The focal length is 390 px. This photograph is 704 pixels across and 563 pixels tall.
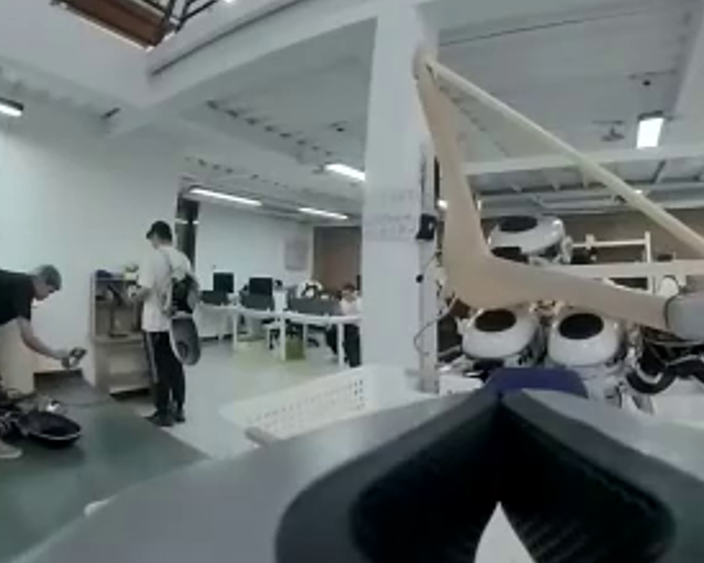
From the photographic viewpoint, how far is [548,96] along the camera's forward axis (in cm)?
265.4

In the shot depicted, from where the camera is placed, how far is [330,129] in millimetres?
3935

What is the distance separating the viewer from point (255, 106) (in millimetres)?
3485

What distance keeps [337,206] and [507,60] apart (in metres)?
3.331

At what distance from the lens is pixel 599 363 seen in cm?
121.5

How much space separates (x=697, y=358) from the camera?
3.243 feet

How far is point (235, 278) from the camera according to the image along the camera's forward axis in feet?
19.383

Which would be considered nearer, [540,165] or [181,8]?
[540,165]

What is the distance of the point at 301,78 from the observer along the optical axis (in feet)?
9.419

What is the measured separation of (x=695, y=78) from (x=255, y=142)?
395.8 centimetres

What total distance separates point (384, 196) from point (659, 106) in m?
2.837

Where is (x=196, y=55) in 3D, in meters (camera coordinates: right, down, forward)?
(-1.201, -1.517, 2.577)

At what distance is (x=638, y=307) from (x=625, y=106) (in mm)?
3508

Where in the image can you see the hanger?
(553, 170)

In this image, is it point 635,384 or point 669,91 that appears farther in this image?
point 669,91

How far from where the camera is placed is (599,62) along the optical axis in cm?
200.0

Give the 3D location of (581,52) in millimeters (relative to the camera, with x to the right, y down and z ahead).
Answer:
(1434, -1521, 1947)

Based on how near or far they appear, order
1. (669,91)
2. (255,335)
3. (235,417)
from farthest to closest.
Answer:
(255,335), (669,91), (235,417)
